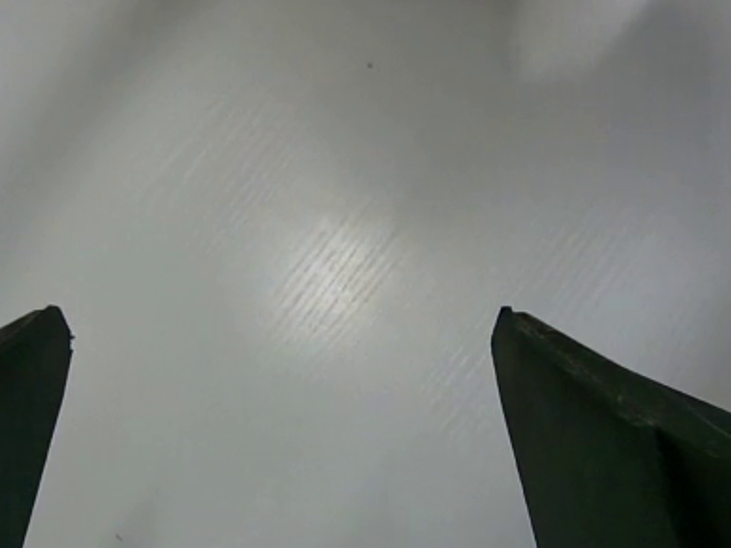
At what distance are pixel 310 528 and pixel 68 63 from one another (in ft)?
0.88

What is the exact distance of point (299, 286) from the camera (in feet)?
1.21

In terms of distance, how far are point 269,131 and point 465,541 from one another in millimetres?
222

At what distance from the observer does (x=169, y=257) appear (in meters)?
0.36

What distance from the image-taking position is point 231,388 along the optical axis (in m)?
0.35

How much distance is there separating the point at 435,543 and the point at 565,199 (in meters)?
0.18

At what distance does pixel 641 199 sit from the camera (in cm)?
39.3

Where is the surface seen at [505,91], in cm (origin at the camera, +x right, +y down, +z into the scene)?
(7.4, -9.8, 39.9)

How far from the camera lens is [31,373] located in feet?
0.42

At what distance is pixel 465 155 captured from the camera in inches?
15.32

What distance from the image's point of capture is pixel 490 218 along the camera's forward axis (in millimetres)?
384

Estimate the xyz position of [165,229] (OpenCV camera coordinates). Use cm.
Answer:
(-10.1, -2.2, 36.7)

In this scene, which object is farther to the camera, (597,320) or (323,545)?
(597,320)

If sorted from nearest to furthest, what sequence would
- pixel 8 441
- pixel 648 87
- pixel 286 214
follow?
pixel 8 441 < pixel 286 214 < pixel 648 87

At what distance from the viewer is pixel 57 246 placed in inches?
14.16

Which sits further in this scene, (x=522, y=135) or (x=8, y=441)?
(x=522, y=135)

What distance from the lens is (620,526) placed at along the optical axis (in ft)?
0.31

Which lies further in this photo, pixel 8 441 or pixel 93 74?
pixel 93 74

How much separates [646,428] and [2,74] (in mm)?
385

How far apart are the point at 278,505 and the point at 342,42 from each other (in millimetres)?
240

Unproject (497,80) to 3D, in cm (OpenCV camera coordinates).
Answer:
(7.1, -10.5, 40.0)

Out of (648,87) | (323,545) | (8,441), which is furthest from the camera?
(648,87)

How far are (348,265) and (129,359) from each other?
116mm
